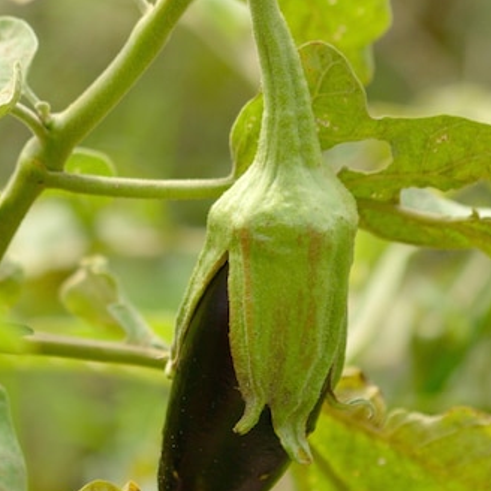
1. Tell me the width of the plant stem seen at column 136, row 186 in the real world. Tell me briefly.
Something like 0.2 in.
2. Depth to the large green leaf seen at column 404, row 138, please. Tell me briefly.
Its depth is about 19.5 in.
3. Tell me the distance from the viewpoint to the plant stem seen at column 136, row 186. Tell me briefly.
I'd estimate 19.2 in.
